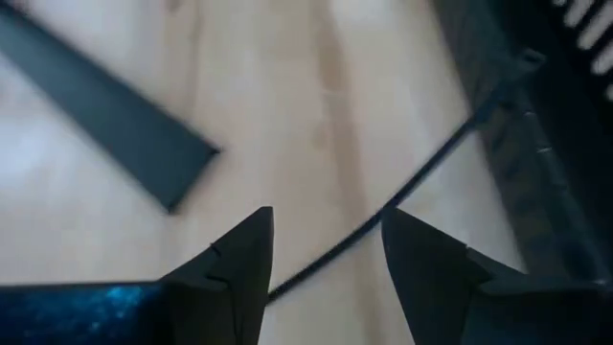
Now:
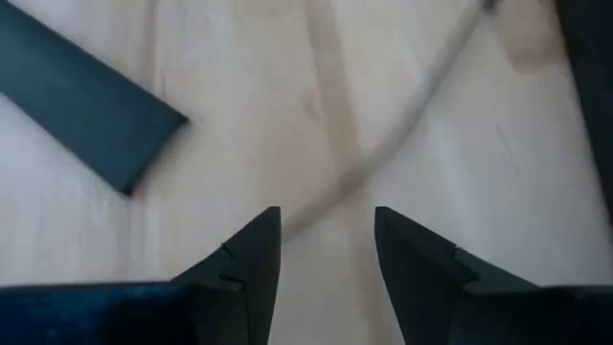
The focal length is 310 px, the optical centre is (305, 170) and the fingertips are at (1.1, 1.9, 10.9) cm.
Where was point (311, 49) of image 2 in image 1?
[322, 87]
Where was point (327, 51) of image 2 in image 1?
[336, 89]
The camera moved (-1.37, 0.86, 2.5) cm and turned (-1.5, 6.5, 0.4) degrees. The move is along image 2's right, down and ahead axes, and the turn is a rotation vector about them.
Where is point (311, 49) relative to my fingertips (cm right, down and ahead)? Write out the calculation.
In image 1: (322, 87)
Lens distortion: small
Without the rotation = (322, 87) rotated by (1.5, -6.5, -0.4) degrees = (286, 78)
Disparity in y = 78 − 49 = 29 px
Pixels from centre = 78 − 170 = -92 px
Depth = (focal length × move down − pixels from centre × move ahead) / disparity = (310 × 0.86 − (-92) × 2.5) / 29 = (266.6 − (-230)) / 29 = 496.6 / 29 = 17.1 cm
Right of the camera = (x − centre x) × depth / focal length = (311 − 305) × 17.1 / 310 = 0.3 cm
Down from the camera = (y − centre y) × depth / focal length = (49 − 170) × 17.1 / 310 = -6.7 cm
From the fingertips = (right, down, depth) − fingertips = (0.3, -6.7, 17.1) − (1.1, 1.9, 10.9) = (-0.8, -8.6, 6.2) cm
Would closing now pinch that exact spot? no
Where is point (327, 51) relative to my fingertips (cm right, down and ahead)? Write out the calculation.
In image 1: (336, 89)
Lens distortion: small
Without the rotation = (336, 89) rotated by (1.5, -6.5, -0.4) degrees = (300, 81)
Disparity in y = 81 − 51 = 30 px
Pixels from centre = 81 − 170 = -89 px
Depth = (focal length × move down − pixels from centre × move ahead) / disparity = (310 × 0.86 − (-89) × 2.5) / 30 = (266.6 − (-222.5)) / 30 = 489.1 / 30 = 16.3 cm
Right of the camera = (x − centre x) × depth / focal length = (327 − 305) × 16.3 / 310 = 1.2 cm
Down from the camera = (y − centre y) × depth / focal length = (51 − 170) × 16.3 / 310 = -6.3 cm
From the fingertips = (right, down, depth) − fingertips = (1.2, -6.3, 16.3) − (1.1, 1.9, 10.9) = (0.1, -8.2, 5.4) cm
Would closing now pinch that exact spot? no
